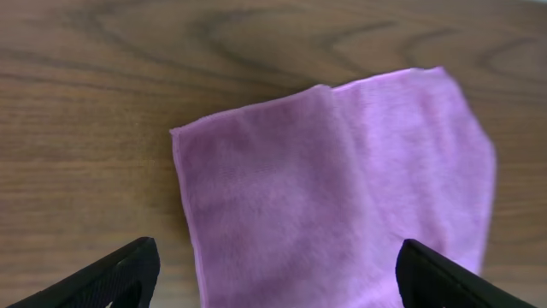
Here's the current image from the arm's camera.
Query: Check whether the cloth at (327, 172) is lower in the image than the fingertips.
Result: No.
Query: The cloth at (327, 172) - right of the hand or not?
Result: Yes.
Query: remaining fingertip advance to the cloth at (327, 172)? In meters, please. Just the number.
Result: 0.128
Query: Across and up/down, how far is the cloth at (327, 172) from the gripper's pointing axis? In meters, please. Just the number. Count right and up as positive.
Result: [0.044, -0.041]
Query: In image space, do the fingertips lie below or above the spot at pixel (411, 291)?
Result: Above.
